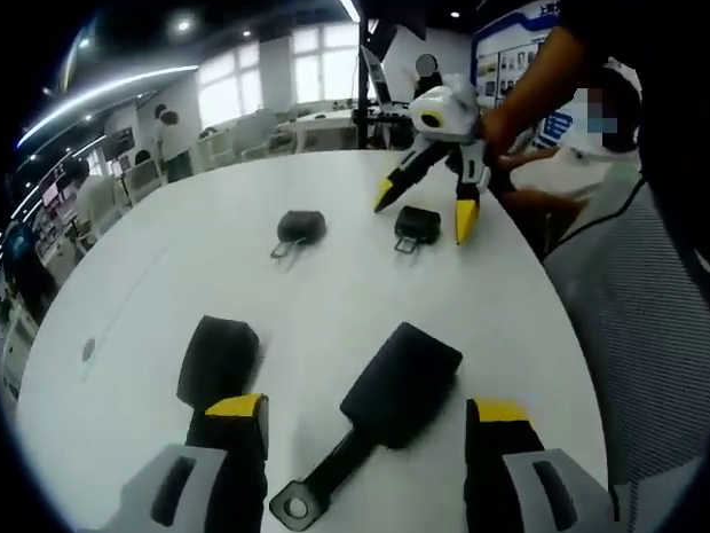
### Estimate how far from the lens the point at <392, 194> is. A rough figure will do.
0.32 m

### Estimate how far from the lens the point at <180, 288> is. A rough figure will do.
0.25 m

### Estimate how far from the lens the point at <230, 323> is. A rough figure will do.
0.16 m

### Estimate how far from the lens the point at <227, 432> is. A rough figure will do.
0.07 m

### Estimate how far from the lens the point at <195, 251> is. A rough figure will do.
0.31 m

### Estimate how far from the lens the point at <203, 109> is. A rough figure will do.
3.26 m

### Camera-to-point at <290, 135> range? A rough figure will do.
2.30 m

